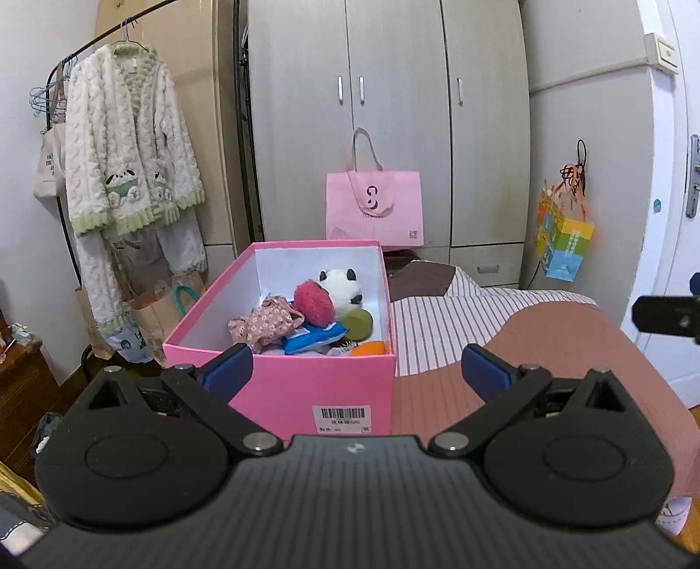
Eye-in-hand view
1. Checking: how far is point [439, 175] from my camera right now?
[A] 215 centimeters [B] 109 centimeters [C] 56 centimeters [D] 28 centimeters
[B] 109 centimeters
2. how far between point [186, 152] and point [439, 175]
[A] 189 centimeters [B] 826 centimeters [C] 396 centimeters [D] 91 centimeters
[D] 91 centimeters
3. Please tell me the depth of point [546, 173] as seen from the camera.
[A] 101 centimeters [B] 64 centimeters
[A] 101 centimeters
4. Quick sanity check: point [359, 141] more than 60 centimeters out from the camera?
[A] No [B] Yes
[B] Yes
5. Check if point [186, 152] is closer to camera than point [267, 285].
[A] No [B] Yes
[A] No
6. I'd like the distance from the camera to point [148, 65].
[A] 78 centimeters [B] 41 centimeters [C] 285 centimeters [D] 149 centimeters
[A] 78 centimeters
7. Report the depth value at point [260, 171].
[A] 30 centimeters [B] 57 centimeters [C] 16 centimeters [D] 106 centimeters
[D] 106 centimeters
